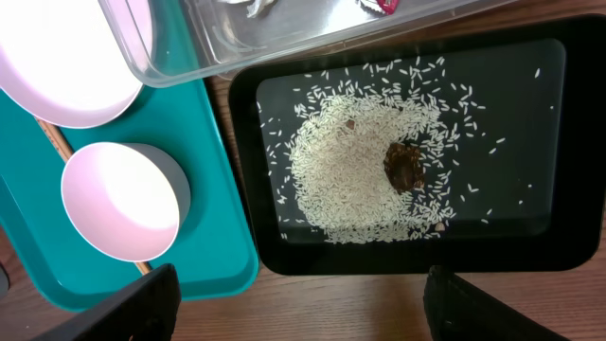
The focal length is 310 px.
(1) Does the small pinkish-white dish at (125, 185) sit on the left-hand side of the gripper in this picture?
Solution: Yes
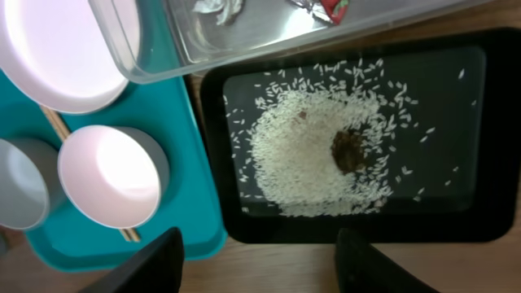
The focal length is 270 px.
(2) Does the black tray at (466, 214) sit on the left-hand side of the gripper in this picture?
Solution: No
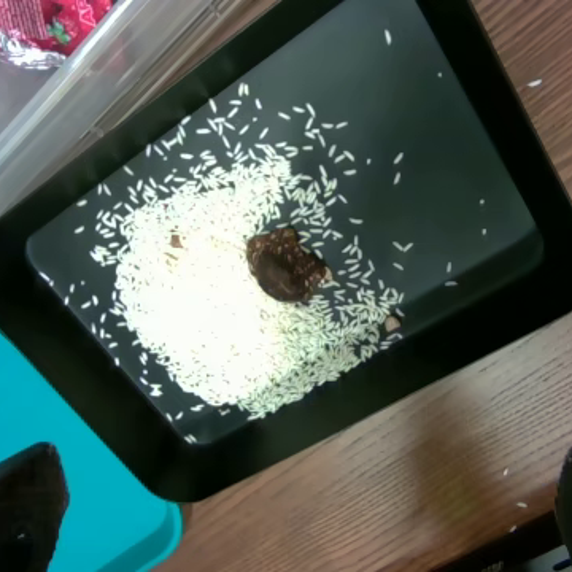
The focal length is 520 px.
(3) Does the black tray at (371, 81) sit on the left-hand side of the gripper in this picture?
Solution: No
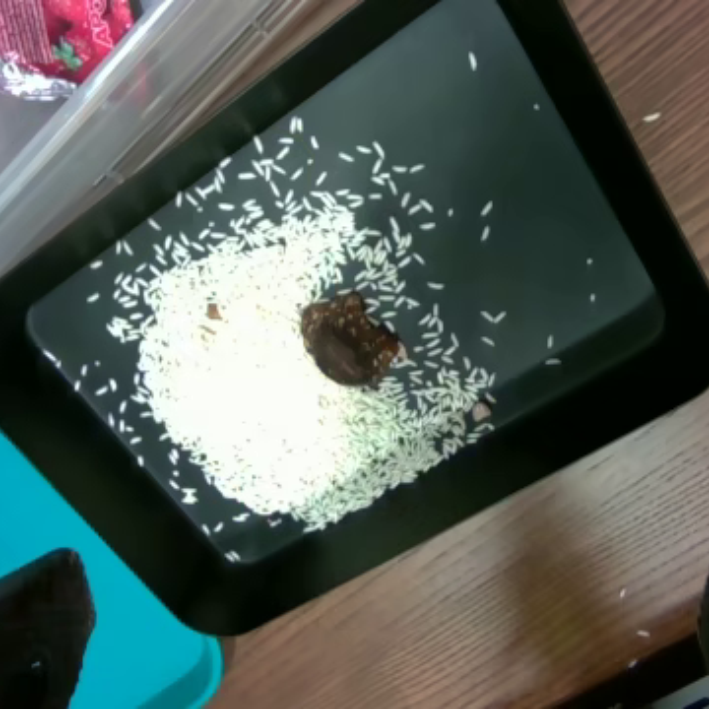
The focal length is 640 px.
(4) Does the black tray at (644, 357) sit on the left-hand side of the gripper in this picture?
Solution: No
